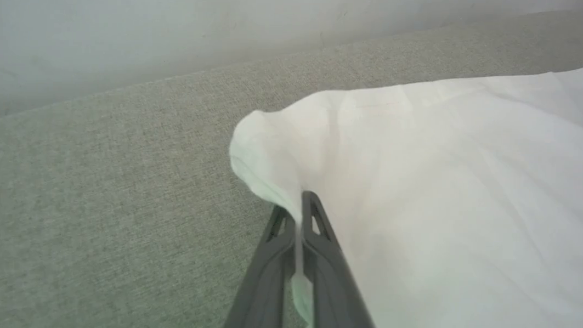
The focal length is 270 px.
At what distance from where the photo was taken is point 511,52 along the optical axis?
0.890 ft

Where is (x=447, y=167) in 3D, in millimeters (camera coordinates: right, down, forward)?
(104, 2, 175)

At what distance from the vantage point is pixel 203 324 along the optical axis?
11.7cm

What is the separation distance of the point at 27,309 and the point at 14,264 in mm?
21

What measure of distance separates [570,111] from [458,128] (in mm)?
137

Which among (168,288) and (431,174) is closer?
(168,288)

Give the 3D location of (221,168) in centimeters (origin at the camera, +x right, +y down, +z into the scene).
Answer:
(-3.9, 0.3, 15.4)

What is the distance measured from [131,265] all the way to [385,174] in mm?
142

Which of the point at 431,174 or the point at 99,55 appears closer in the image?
the point at 431,174

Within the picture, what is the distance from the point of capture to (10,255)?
122mm

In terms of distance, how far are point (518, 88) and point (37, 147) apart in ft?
1.193

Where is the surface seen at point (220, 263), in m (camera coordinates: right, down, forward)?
(-0.033, 0.047, 0.130)

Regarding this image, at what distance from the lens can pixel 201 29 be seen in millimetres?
264

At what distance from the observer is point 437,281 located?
0.452 feet

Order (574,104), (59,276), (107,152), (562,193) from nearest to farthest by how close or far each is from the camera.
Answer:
(59,276), (107,152), (562,193), (574,104)

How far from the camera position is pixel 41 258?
123 millimetres

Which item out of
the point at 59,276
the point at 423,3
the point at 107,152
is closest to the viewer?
the point at 59,276

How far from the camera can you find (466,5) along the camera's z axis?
0.352 m

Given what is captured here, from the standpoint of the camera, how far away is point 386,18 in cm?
33.0

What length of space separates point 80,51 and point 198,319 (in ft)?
0.840

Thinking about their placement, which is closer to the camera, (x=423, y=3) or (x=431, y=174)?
(x=431, y=174)

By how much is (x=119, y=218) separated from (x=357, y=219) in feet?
0.397

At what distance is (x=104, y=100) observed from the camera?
17.3 cm
